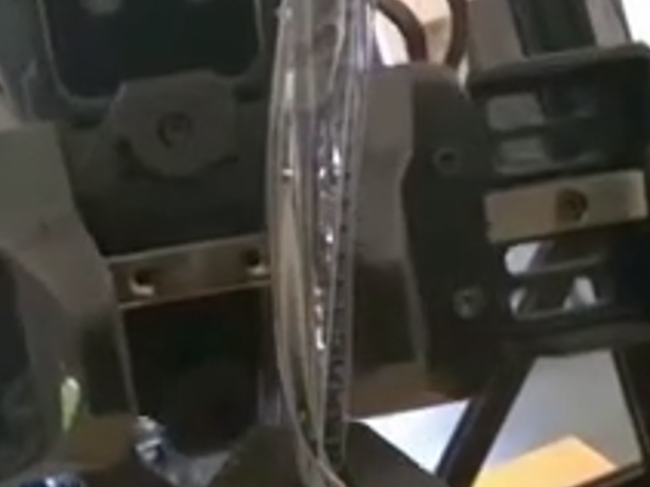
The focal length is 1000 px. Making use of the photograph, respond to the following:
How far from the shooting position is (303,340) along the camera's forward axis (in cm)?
10.1

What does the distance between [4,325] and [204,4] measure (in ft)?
0.257

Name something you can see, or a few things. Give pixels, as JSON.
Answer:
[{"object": "clear-wrapped packet", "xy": [321, 192]}]

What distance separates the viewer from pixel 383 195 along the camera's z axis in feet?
0.558

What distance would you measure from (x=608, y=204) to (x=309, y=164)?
0.113 m

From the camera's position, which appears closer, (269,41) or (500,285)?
(500,285)

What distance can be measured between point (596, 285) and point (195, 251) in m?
0.081

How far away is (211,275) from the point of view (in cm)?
18.5

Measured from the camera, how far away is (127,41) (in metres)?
0.198

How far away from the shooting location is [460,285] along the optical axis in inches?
7.15

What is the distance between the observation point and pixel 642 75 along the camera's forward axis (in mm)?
201

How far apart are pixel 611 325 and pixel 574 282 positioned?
0.44 inches

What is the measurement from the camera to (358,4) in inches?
4.00

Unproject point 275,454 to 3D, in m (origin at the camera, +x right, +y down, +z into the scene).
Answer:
(-0.005, 0.020, 0.094)

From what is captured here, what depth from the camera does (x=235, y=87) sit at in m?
0.203

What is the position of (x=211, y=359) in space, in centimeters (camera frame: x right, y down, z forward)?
(-2.2, 2.2, 19.1)
